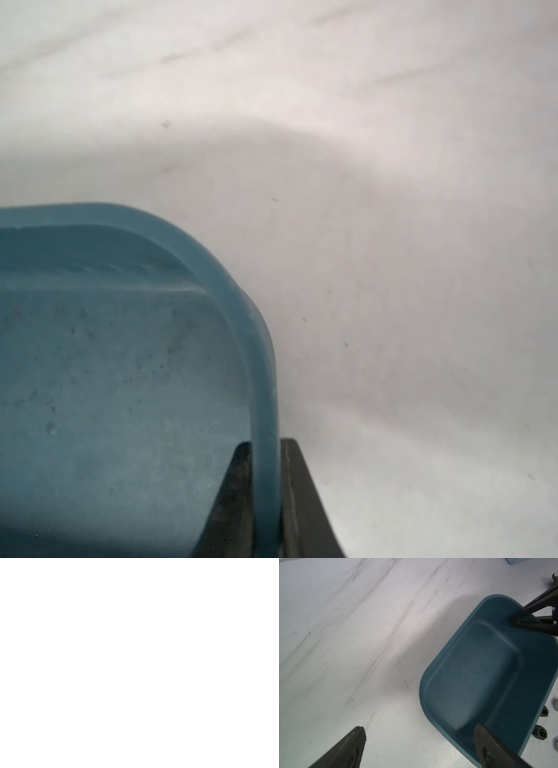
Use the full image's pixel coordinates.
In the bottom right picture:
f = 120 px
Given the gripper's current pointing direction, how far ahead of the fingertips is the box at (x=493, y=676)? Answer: 5.6 inches
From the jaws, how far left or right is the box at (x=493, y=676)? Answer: 6.2 inches to the right
